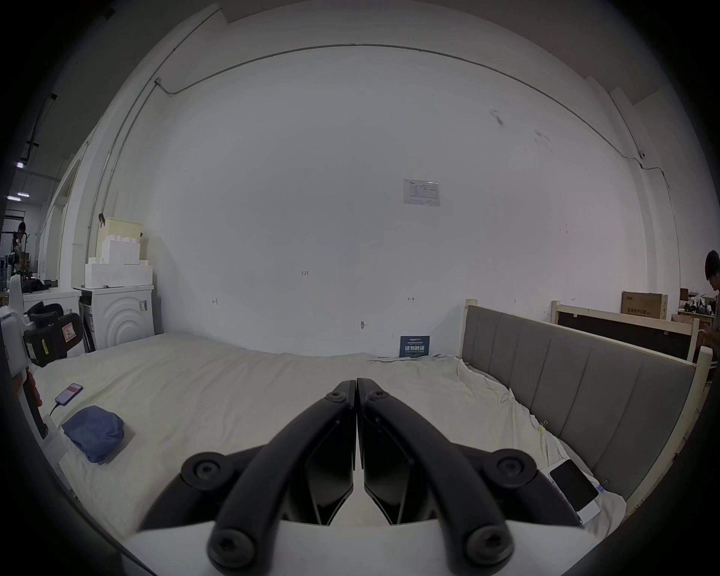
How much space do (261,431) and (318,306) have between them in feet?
2.597

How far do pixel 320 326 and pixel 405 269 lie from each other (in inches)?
23.23

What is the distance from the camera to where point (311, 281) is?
1.197 m

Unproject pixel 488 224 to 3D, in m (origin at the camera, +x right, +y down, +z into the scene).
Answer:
(0.820, -0.414, 1.171)

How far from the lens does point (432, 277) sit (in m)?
1.189

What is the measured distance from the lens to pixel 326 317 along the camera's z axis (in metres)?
1.202

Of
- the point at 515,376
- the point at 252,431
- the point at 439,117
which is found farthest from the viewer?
the point at 439,117

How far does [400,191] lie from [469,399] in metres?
1.123

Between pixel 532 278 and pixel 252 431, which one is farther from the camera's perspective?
pixel 532 278

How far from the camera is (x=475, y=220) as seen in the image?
3.845 feet

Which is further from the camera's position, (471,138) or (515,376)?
(471,138)

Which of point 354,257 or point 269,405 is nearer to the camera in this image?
point 269,405

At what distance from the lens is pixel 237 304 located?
1206mm

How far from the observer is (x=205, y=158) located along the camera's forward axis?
45.97 inches

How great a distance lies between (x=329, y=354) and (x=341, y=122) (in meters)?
1.508

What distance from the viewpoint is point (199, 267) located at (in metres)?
1.202

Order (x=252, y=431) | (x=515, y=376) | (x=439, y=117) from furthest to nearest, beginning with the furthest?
(x=439, y=117) > (x=515, y=376) > (x=252, y=431)

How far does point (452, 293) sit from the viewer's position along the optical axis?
1.191m

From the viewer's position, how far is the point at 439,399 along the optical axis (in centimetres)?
65.3

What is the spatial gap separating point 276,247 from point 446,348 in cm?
119.2

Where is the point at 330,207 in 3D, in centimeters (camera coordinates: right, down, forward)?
(-17.7, -47.3, 118.0)

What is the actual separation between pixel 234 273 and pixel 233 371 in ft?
2.161

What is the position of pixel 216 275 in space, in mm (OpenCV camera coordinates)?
(-953, -88, 1202)
